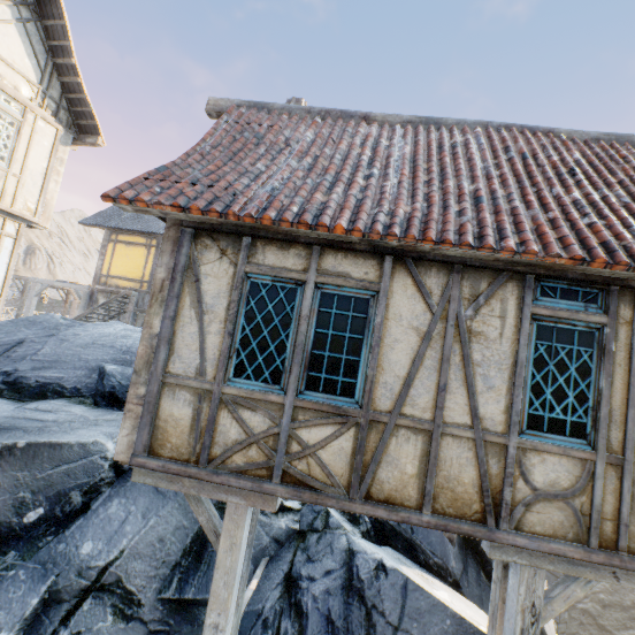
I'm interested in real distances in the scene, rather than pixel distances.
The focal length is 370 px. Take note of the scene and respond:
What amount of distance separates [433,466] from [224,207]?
367cm

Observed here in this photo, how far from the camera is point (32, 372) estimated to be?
635 cm

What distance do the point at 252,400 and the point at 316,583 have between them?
152 inches

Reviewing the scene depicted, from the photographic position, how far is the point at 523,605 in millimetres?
3848

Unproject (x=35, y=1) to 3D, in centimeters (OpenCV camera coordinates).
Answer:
(-755, -847, 1000)

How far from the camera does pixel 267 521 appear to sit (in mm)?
6766

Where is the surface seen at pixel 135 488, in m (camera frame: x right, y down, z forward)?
(-2.63, 2.46, 5.44)

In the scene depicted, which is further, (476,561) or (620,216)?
(476,561)

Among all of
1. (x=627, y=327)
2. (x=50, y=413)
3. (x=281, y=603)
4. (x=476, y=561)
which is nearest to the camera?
(x=627, y=327)

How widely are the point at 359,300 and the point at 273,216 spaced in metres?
1.35

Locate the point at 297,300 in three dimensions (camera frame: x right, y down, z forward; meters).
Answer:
(-0.23, -0.20, 4.35)

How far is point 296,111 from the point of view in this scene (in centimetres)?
679

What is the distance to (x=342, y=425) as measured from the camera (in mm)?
4131

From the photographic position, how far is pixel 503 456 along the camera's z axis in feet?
12.8

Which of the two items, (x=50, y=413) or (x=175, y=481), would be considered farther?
(x=50, y=413)

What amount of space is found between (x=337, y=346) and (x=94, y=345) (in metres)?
5.32

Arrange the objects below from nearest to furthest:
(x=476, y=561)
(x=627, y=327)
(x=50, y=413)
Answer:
(x=627, y=327), (x=50, y=413), (x=476, y=561)

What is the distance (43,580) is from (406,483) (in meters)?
4.47

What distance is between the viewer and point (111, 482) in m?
5.35

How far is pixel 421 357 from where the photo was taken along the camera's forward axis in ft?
13.4

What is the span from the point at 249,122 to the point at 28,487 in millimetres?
6303

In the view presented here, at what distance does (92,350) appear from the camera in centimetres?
704

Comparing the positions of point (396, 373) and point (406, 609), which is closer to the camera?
point (396, 373)
